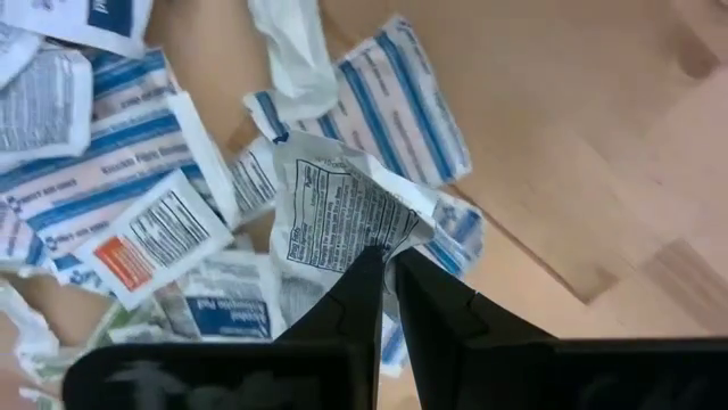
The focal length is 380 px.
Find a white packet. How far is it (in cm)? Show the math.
Position in the image: (167, 232)
Edge pixels: (126, 210), (178, 276)
Apparent span = √((178 − 126)² + (276 − 210)²) = 84 px
Real span ≈ 3.3 cm
Distance = focal length × real span ÷ apparent span = 380 × 3.3 ÷ 84 = 14.9 cm
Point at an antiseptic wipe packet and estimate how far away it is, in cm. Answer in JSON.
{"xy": [102, 24], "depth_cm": 11.6}
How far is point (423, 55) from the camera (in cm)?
13.0
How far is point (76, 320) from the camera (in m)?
0.176
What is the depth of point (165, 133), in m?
0.131
